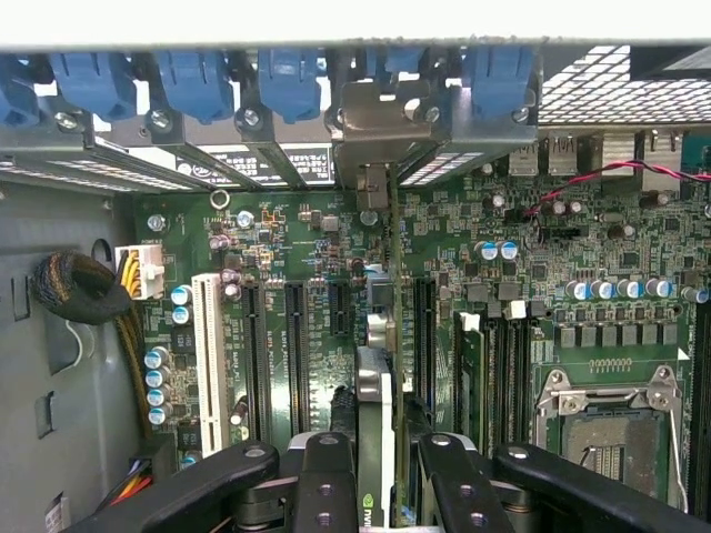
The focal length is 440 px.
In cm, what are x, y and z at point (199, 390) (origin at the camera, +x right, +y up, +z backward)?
(-7.2, -5.5, -20.3)

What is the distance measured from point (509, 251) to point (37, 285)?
191mm

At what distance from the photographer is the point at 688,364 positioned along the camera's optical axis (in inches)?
8.72

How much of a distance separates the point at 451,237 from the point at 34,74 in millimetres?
167

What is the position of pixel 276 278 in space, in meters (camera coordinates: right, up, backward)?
(-0.038, -0.003, -0.211)

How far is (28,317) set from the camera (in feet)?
0.477

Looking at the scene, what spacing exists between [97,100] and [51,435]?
129 mm

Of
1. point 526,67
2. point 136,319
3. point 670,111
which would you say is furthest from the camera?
point 136,319

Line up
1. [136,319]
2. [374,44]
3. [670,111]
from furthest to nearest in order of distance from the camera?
[136,319] > [670,111] > [374,44]

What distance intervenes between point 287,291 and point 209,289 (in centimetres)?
3.6

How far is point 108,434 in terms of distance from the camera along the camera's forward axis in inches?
7.49

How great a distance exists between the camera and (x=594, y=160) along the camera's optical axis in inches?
7.45

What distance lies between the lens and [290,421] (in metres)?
0.216

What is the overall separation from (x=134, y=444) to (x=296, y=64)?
20.2 cm

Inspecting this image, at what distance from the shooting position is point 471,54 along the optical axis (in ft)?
0.290

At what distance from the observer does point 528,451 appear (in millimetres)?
101

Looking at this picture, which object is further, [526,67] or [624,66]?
[624,66]

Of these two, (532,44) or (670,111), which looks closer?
(532,44)

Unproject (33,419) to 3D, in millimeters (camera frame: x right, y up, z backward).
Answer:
(-109, -50, -147)

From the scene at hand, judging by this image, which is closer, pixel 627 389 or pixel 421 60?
pixel 421 60

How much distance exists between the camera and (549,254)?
21.3cm

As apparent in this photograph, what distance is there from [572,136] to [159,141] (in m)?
0.167

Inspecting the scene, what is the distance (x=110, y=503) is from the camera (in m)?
0.173
